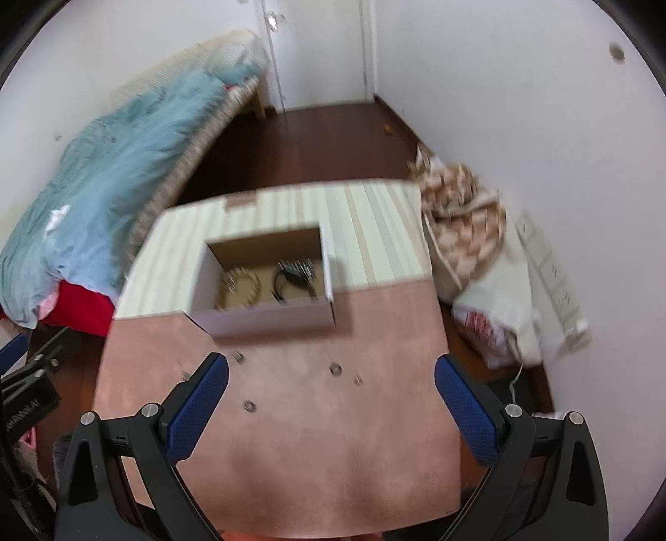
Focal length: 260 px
From the viewpoint of this photo, the surface at [375, 473] is 226 mm away.
Between the surface at [500, 349] and the surface at [171, 415], the object deeper in the scene is the surface at [500, 349].
The surface at [183, 214] lies at roughly 509 mm from the camera.
Going straight from the surface at [171, 415] to the surface at [341, 295] covers 305 mm.
